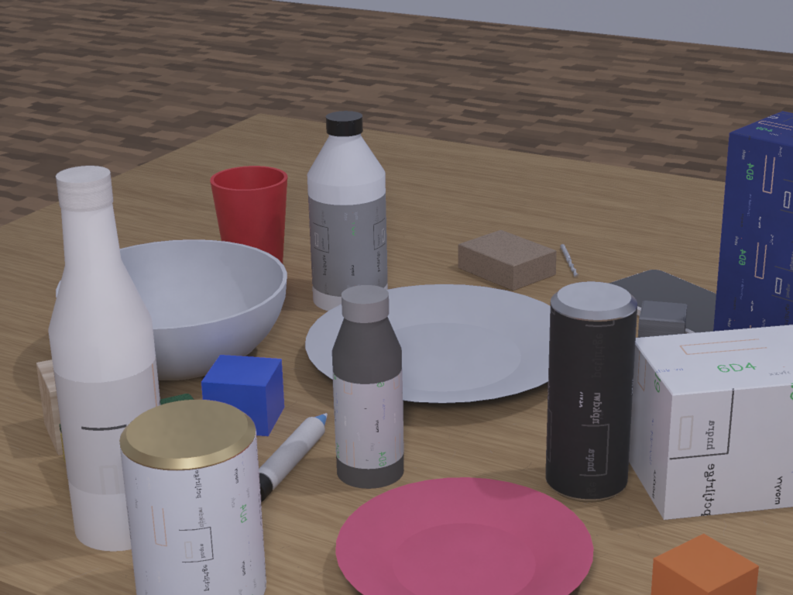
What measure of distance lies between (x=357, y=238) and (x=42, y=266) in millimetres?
323

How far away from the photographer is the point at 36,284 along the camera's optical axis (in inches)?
48.23

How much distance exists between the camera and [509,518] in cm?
84.9

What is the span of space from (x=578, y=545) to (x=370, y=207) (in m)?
0.405

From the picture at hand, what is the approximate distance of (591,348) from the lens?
0.831m

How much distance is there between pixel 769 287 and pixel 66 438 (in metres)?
0.485

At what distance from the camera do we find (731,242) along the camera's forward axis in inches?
38.18

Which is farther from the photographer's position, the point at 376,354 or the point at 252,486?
the point at 376,354

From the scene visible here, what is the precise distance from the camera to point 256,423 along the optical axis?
962 mm

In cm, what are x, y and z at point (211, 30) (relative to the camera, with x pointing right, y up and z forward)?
(-78.7, 113.1, 584.3)

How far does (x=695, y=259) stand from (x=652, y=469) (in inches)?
16.49

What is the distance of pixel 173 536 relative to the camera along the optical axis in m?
0.737

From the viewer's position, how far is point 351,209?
1.119 m

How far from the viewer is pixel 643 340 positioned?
0.892 m

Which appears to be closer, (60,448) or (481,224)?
(60,448)

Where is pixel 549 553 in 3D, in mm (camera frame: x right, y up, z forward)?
(90, -151, 813)

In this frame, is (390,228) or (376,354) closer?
(376,354)
